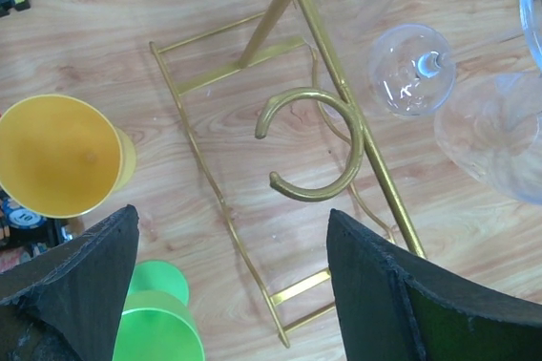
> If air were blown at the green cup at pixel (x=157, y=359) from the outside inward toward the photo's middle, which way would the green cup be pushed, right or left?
Right
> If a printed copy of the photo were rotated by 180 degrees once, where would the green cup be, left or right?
Right
